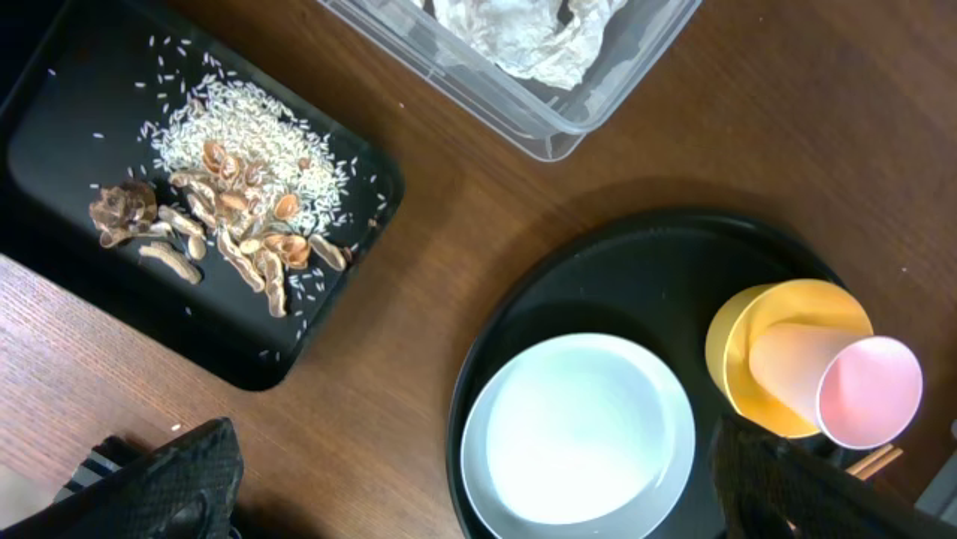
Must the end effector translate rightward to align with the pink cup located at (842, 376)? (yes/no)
yes
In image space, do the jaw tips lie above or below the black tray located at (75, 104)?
In the picture, the jaw tips are below the black tray located at (75, 104).
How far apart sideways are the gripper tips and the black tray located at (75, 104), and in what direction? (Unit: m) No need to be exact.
Should be 0.28 m left.
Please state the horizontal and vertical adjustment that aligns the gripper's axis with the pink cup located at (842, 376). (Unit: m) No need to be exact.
It's 0.24 m right and 0.13 m down.
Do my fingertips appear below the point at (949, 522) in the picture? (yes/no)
No.
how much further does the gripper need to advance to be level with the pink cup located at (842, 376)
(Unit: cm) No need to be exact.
18 cm forward.
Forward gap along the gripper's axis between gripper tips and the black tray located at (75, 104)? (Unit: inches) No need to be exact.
11 in more.
